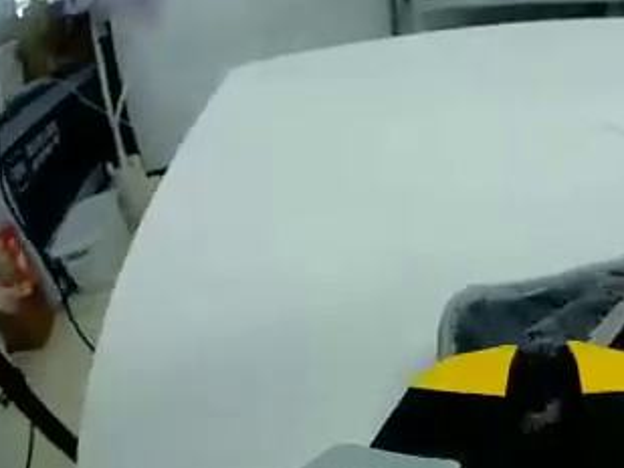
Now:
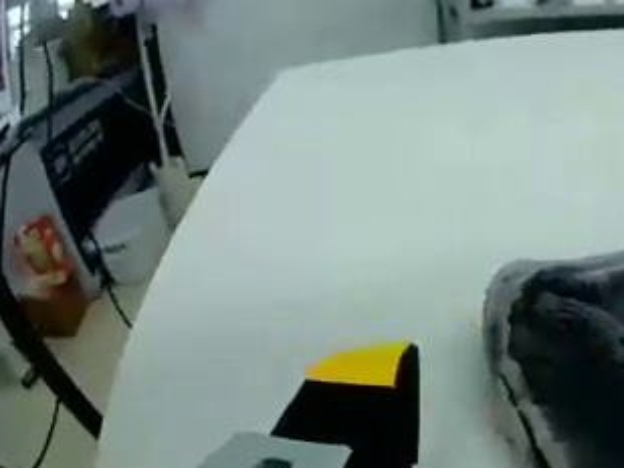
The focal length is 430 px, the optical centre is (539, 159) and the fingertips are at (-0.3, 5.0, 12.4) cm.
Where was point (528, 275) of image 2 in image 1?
[474, 300]
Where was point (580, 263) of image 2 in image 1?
[529, 280]
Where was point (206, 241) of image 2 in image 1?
[164, 258]
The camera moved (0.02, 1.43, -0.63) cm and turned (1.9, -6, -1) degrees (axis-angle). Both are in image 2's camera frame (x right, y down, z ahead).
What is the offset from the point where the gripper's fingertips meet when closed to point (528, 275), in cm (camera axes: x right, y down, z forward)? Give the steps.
Same point in image 1: (474, 300)
Lens distortion: too large to triangulate
Depth by eye ≈ 17.1 cm
Right of the camera ≈ -0.4 cm
Down from the camera ≈ 4.8 cm
Offset = (right, down, depth) - fingertips = (-0.4, 4.8, 17.1) - (-0.3, 5.0, 12.4) = (-0.1, -0.2, 4.7) cm
Between the fingers? no
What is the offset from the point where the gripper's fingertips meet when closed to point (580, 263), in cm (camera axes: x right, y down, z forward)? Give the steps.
Same point in image 1: (529, 280)
Lens distortion: small
Without the rotation = (529, 280) rotated by (-1.9, 6, 1) degrees = (572, 296)
Parallax in y = 296 - 263 = 33 px
Pixels from centre = 296 - 159 = 137 px
Depth = (focal length × move down - pixels from centre × move ahead) / parallax = (430 × 1.43 - 137 × (-0.63)) / 33 = (614.9 - (-86.31)) / 33 = 701.21 / 33 = 21.2 cm
Right of the camera ≈ 2.1 cm
Down from the camera ≈ 5.3 cm
Offset = (right, down, depth) - fingertips = (2.1, 5.3, 21.2) - (-0.3, 5.0, 12.4) = (2.4, 0.3, 8.8) cm
Between the fingers? no
